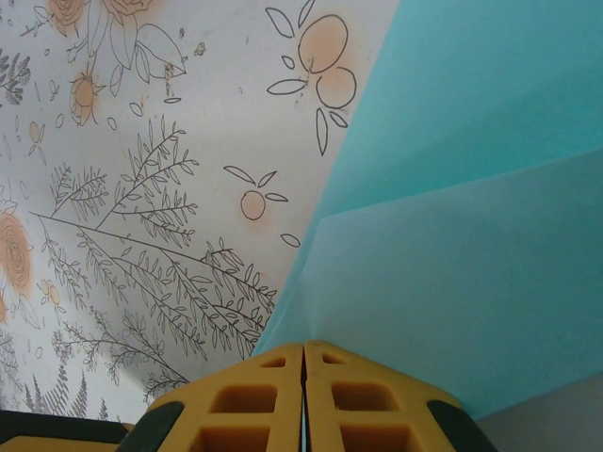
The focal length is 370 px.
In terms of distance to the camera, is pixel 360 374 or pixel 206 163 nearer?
pixel 360 374

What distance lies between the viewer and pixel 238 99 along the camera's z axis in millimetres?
96

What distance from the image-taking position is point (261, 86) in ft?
0.299

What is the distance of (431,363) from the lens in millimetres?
71

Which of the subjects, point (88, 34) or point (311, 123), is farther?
point (88, 34)

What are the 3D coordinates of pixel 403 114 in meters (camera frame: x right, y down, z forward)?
(0.019, -0.021, 0.070)

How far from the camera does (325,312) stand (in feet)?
0.283

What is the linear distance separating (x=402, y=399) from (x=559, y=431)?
0.093ft

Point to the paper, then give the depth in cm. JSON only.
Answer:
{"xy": [471, 236], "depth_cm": 6.4}

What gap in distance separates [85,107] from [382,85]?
12.0cm

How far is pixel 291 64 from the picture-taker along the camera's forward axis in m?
0.085

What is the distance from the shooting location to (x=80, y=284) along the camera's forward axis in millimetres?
163

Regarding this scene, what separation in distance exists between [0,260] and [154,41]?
187 millimetres

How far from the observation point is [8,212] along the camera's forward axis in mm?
199

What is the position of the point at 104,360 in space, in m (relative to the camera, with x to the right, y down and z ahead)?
(-0.087, 0.059, 0.161)

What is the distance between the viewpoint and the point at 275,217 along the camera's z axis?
0.095 metres

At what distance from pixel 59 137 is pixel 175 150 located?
0.076m

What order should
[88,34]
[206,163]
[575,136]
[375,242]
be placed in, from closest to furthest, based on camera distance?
[575,136], [375,242], [206,163], [88,34]
